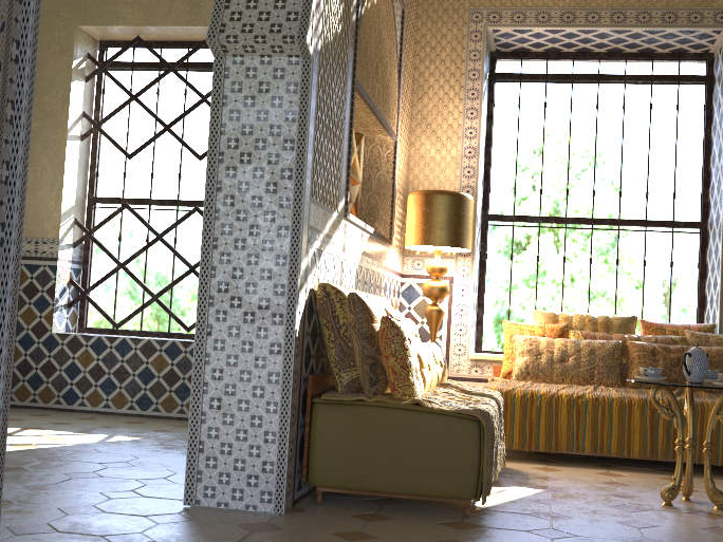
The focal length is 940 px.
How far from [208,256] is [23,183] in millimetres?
3486

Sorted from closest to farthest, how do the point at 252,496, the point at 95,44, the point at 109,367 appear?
the point at 252,496
the point at 109,367
the point at 95,44

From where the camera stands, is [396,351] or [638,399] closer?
[396,351]

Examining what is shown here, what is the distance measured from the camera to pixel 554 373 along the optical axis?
33.0 ft

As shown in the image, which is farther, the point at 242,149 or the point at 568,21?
the point at 568,21

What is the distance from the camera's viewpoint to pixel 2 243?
2913 millimetres

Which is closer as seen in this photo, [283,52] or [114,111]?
[283,52]

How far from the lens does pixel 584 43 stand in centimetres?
1165

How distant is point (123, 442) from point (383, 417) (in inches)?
153

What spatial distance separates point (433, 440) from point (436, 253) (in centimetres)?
417

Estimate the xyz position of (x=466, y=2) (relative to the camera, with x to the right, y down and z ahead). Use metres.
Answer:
(1.28, -3.26, 11.34)

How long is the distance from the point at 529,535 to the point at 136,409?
6.92m

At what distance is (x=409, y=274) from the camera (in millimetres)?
11227

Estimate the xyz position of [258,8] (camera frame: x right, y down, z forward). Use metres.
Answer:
(-0.70, -1.79, 6.41)

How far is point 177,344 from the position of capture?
11.7m

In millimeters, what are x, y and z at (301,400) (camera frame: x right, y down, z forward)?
(-424, 926, 6673)

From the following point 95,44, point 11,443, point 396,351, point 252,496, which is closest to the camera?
point 252,496

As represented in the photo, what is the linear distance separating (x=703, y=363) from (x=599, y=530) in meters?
1.94

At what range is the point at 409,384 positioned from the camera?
6.66 metres

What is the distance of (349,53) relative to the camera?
25.3ft

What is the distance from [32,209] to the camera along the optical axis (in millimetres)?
12210

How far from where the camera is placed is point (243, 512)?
6252 millimetres

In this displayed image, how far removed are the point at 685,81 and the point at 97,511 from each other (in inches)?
355
